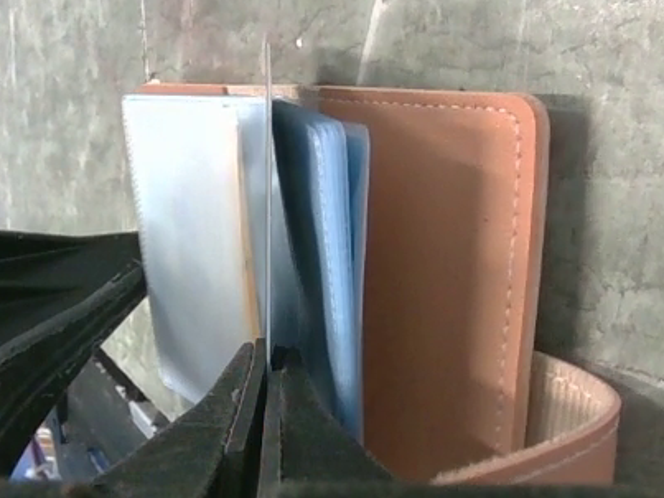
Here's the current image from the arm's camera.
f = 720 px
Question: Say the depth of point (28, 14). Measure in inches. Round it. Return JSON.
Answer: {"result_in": 14}

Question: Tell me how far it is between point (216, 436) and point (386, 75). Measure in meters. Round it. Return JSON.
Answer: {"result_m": 0.08}

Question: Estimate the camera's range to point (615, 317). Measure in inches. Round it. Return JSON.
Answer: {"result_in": 4}

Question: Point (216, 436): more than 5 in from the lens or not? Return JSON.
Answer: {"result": false}

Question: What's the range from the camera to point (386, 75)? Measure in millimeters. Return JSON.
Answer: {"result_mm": 143}

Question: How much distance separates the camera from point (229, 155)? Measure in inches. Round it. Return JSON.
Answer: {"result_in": 6}

